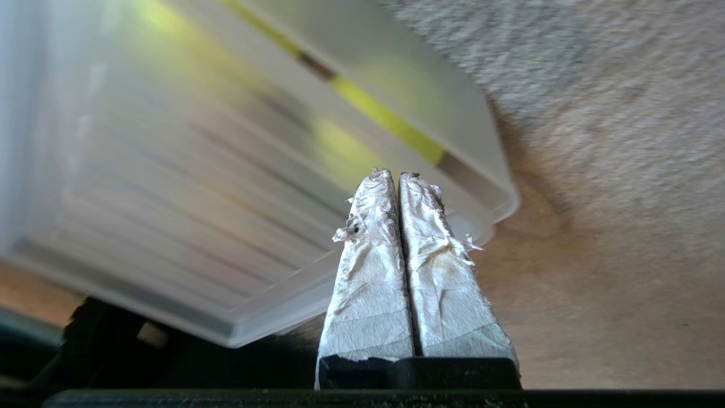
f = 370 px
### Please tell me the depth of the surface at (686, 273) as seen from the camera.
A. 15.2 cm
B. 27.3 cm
B. 27.3 cm

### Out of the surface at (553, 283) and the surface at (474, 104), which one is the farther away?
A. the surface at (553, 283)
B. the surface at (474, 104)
A. the surface at (553, 283)

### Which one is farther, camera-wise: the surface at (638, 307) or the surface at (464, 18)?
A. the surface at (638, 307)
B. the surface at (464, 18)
A. the surface at (638, 307)

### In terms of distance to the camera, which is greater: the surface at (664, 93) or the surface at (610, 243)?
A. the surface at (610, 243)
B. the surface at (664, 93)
A. the surface at (610, 243)

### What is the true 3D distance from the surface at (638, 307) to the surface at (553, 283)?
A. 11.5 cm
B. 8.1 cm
B. 8.1 cm

